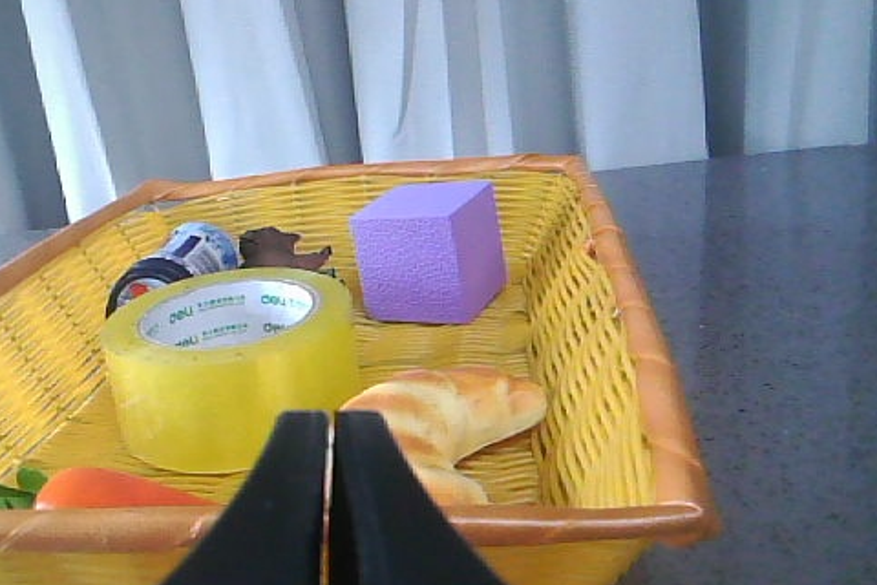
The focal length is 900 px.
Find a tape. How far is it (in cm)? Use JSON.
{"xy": [218, 351], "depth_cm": 35.7}
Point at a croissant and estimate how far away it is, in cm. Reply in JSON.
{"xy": [441, 414], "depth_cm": 32.0}
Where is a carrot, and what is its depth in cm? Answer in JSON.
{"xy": [75, 487], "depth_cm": 27.3}
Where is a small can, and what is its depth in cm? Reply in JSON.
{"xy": [198, 249], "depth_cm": 50.7}
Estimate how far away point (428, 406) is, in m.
0.320
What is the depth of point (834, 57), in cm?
69.9
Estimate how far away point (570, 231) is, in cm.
46.2
